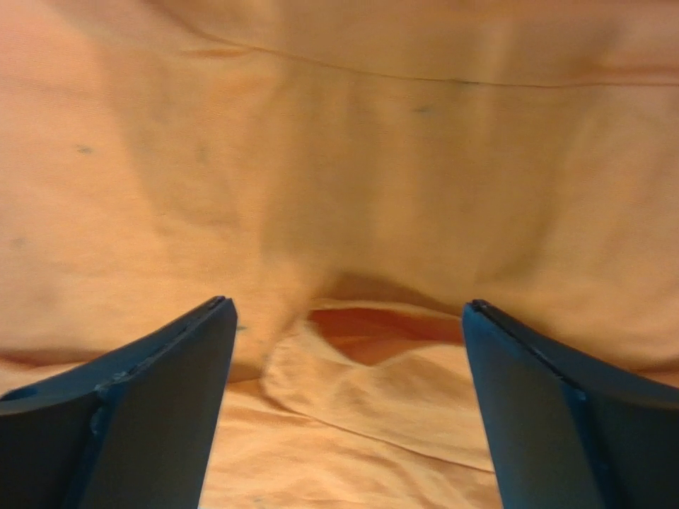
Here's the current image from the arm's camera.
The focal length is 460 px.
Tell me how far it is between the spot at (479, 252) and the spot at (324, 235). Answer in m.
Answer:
Around 0.054 meters
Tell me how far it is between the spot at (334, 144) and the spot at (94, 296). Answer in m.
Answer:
Around 0.136 meters
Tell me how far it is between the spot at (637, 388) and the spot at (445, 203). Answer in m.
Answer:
Around 0.085 meters
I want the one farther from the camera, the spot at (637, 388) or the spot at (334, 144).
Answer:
The spot at (334, 144)
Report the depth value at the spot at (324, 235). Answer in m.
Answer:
Around 0.163 meters
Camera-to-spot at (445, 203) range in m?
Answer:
Around 0.147 meters
